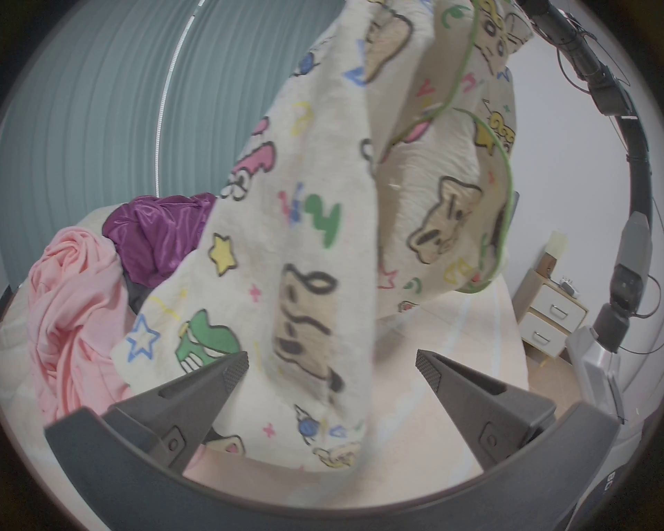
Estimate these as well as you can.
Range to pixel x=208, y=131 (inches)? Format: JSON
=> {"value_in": 36.4}
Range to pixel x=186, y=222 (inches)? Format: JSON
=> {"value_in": 9.0}
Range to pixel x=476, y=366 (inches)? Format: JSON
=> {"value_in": 6.8}
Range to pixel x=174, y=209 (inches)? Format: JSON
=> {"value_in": 8.8}
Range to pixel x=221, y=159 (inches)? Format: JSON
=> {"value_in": 43.2}
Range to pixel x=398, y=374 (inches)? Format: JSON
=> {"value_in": 6.4}
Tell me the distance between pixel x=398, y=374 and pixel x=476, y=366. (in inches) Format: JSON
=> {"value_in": 4.7}
